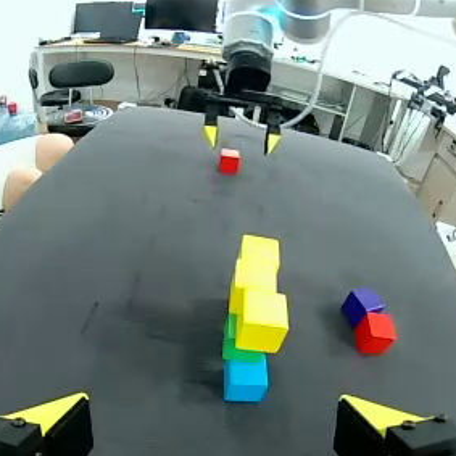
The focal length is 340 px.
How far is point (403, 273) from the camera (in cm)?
42.3
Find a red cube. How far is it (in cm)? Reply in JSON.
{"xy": [377, 332], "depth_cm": 30.1}
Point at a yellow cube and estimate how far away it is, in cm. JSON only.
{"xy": [263, 324], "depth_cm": 21.6}
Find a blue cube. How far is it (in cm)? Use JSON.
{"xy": [245, 377], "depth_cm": 25.1}
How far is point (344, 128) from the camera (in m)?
2.589
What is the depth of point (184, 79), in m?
2.518
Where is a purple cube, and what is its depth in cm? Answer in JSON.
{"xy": [363, 300], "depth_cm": 32.9}
